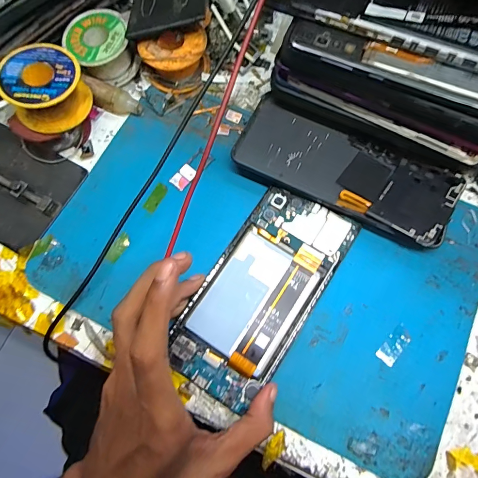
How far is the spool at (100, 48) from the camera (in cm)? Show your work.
Edge pixels: (79, 14), (134, 78)
Real size across the view ≈ 6.9 cm
Size in pixels = √((134 - 79)² + (78 - 14)²) = 84 px
Focal length ≈ 360 px
Depth = focal length · real size / size in pixels = 360 · 6.9 / 84 = 29.6 cm
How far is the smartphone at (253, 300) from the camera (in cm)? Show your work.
Edge pixels: (320, 204), (198, 387)
Real size across the view ≈ 15.0 cm
Size in pixels = √((320 - 198)² + (387 - 204)²) = 220 px
Depth = focal length · real size / size in pixels = 360 · 15.0 / 220 = 24.5 cm
